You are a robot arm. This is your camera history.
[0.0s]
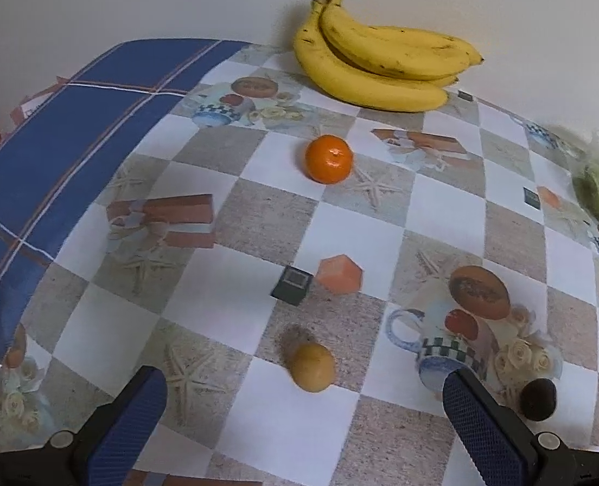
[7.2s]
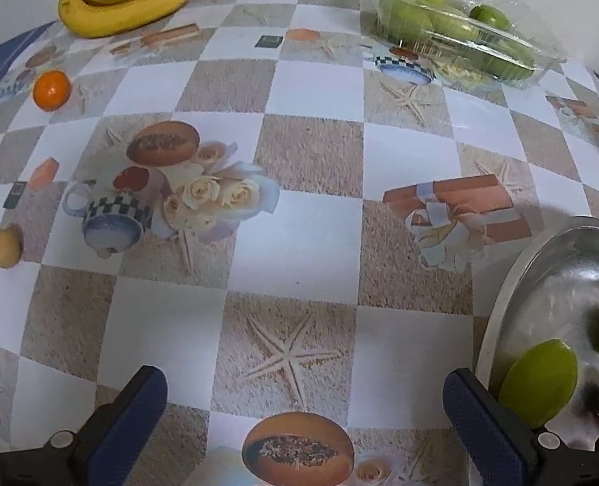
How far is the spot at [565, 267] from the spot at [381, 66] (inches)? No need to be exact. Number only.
8
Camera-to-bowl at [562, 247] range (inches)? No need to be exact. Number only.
6
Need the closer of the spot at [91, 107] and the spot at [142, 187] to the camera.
spot at [142, 187]
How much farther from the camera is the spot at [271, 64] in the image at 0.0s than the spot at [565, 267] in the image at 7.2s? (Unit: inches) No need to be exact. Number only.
8
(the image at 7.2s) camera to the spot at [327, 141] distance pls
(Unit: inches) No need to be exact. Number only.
8
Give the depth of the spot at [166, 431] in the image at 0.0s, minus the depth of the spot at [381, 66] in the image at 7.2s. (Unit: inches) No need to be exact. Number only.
-3
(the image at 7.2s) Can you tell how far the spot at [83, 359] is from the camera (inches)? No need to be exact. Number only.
6
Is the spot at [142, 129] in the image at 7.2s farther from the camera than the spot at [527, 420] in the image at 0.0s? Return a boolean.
true
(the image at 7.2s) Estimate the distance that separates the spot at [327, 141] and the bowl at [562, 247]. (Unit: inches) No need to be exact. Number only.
6
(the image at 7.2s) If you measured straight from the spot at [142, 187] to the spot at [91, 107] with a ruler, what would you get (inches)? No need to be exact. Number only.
5
